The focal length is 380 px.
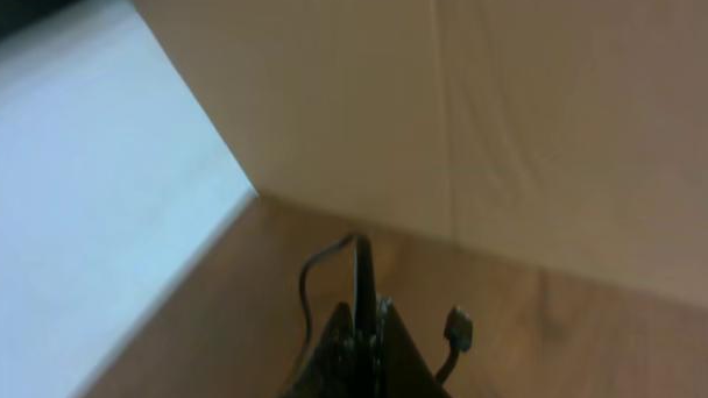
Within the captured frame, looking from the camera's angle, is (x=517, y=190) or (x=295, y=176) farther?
(x=295, y=176)

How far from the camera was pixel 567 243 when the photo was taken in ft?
1.50

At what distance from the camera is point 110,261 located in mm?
534

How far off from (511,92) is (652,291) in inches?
12.95

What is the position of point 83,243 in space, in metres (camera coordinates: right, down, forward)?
(-0.362, 0.060, 0.501)

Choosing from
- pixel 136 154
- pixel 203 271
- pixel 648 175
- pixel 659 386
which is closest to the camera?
pixel 648 175

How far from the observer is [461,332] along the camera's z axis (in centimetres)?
48.5

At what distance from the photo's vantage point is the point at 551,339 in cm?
45.3

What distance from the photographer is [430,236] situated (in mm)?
585

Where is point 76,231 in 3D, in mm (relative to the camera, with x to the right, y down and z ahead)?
(-365, 42, 492)

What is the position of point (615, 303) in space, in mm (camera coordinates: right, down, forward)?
(326, 130, 466)

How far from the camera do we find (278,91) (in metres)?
0.50

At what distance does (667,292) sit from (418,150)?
343 millimetres

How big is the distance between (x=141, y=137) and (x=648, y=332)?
27.74 inches

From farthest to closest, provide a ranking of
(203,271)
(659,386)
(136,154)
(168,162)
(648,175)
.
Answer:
(203,271) → (168,162) → (136,154) → (659,386) → (648,175)

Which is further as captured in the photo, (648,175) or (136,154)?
(136,154)

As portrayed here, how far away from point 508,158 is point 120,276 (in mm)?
550

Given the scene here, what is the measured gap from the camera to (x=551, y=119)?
1.132 ft

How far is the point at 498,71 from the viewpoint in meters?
0.34

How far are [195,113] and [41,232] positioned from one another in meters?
0.27

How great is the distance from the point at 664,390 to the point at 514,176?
273 mm

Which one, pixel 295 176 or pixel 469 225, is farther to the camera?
pixel 295 176

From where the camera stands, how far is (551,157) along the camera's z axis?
1.228ft
